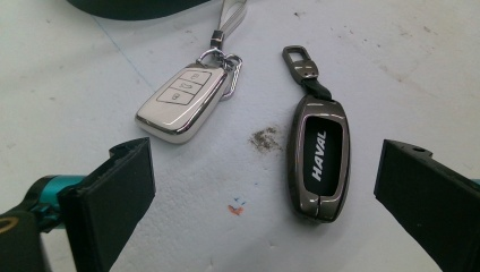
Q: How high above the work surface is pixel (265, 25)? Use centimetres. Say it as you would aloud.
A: zero centimetres
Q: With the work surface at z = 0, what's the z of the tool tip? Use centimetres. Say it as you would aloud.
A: five centimetres
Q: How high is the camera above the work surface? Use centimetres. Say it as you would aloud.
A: fifteen centimetres
